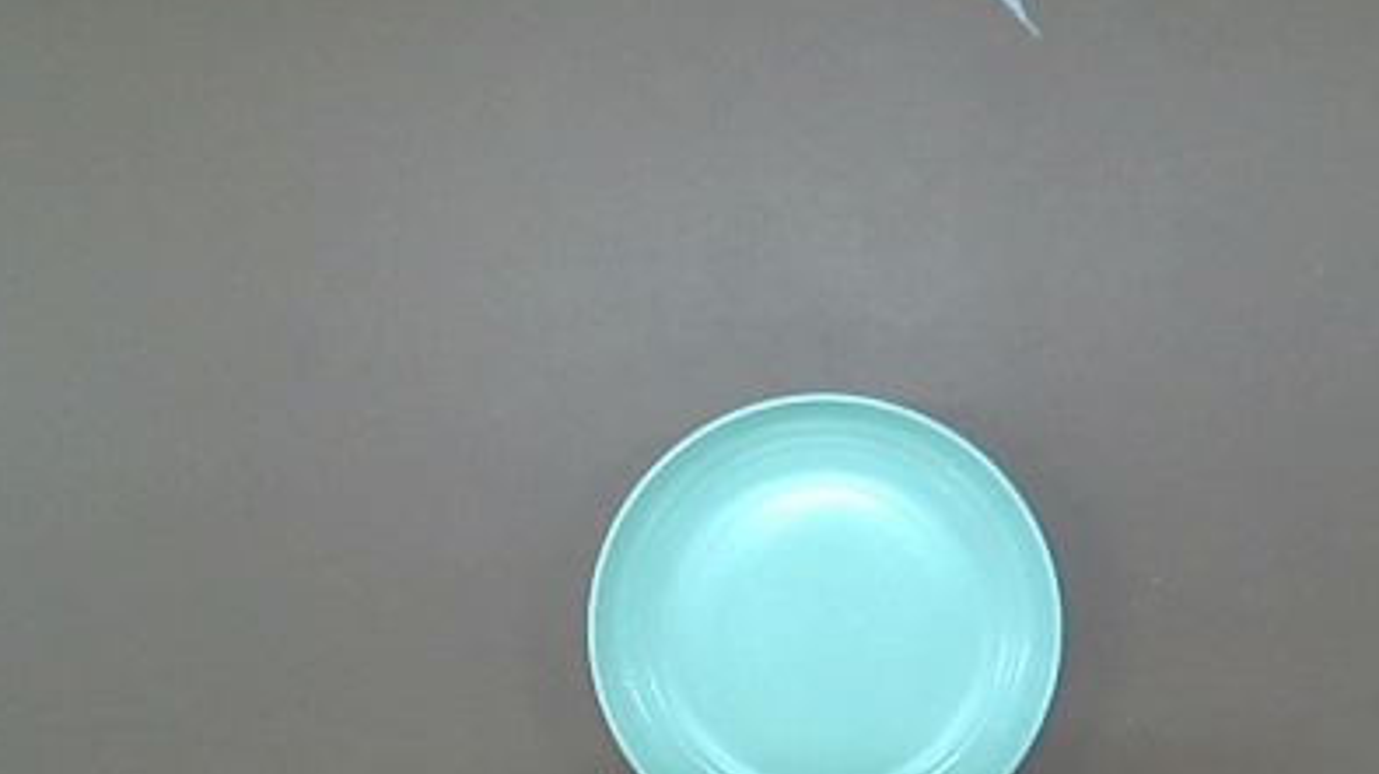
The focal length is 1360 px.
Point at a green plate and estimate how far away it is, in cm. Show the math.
Location: (827, 628)
Edge pixels: (589, 628), (1062, 628)
Size in pixels = 1062 - 589 = 473 px
Actual size ~ 19.7 cm
Distance = focal length * actual size / size in pixels = 1360 * 19.7 / 473 = 56.6 cm
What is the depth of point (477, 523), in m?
0.590
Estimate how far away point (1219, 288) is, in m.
0.576
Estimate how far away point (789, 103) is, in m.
0.574
